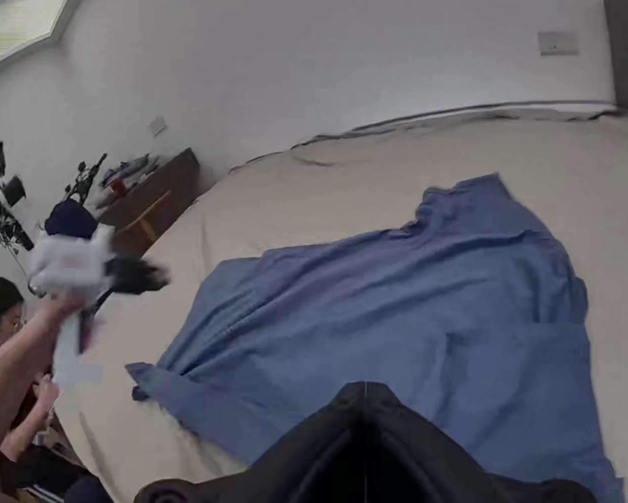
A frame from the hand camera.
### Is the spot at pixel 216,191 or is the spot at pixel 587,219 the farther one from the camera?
From the camera's viewpoint, the farther of the spot at pixel 216,191 and the spot at pixel 587,219 is the spot at pixel 216,191.

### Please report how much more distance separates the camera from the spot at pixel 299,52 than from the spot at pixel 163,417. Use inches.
How much farther the spot at pixel 299,52 is than the spot at pixel 163,417 from the camera: 27.0 inches.

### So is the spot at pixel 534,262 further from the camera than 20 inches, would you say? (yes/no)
no

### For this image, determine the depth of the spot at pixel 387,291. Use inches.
The distance between the lens and the spot at pixel 387,291 is 15.4 inches.

